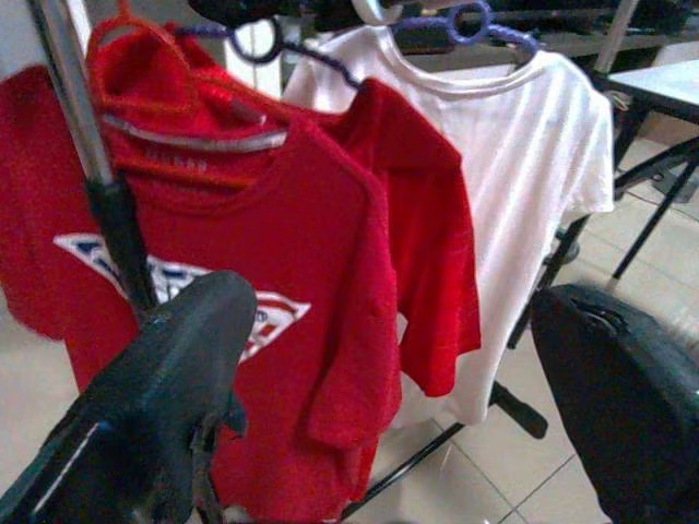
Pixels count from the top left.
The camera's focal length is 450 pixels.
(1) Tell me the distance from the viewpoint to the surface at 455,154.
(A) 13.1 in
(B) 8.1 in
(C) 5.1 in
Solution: (A) 13.1 in
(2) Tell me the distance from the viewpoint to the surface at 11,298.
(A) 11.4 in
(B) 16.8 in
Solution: (B) 16.8 in
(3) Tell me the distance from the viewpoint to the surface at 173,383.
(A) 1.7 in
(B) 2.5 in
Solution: (B) 2.5 in
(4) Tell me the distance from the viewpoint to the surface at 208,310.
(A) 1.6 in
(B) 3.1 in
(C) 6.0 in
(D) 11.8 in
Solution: (B) 3.1 in
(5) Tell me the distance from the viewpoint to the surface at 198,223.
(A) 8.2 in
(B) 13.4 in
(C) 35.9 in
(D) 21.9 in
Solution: (B) 13.4 in
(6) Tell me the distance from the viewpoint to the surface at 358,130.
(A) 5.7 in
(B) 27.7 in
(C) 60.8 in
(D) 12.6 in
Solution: (D) 12.6 in
